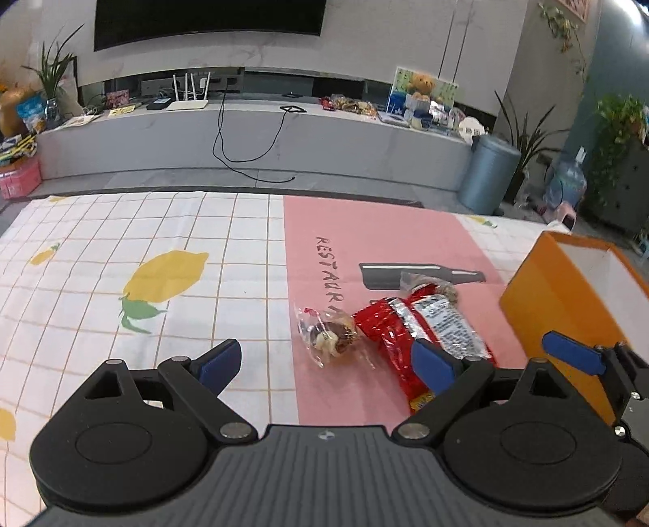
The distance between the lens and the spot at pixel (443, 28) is 4 ft.
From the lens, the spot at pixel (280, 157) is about 4 ft away.
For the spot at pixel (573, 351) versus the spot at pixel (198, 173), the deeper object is the spot at pixel (198, 173).
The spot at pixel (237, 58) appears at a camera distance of 4 ft.
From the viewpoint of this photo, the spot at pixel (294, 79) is 4 ft away.
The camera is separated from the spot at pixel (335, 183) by 5 ft.
